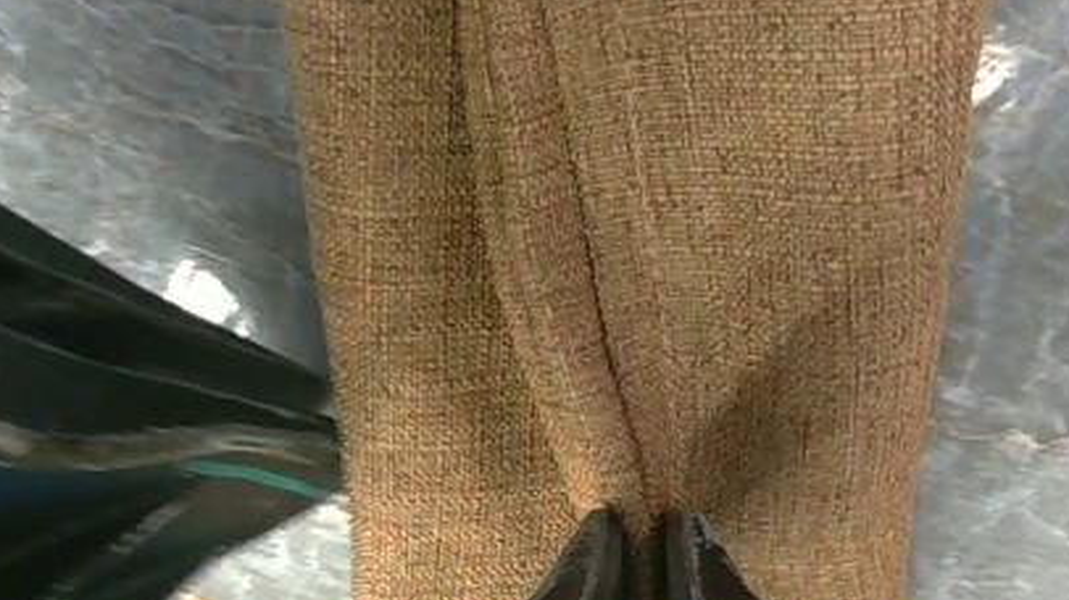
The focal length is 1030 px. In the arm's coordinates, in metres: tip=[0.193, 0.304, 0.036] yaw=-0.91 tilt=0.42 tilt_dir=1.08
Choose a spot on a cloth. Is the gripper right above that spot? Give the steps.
Cloth: at (638, 19)
Going straight down, the gripper lands at: (645, 533)
Error right in the picture ≈ -0.002 m
Error up in the picture ≈ 0.070 m
Picture right, in the arm's axes = (cos(yaw), sin(yaw)) = (cos(-0.91), sin(-0.91)) = (0.614, -0.790)
Picture up, in the arm's axes = (-sin(yaw), cos(yaw)) = (0.790, 0.614)
Move = error right × picture right + error up × picture up = -0.002 × (0.614, -0.790) + 0.070 × (0.790, 0.614) = (0.054, 0.045) m
Target = tip + move = (0.193, 0.304) + (0.054, 0.045) = (0.247, 0.349) m
Distance to move = √(0.054² + 0.045²) = 0.070 m
Lined up (within 0.02 m)? 0.070 ≥ 0.02, so no
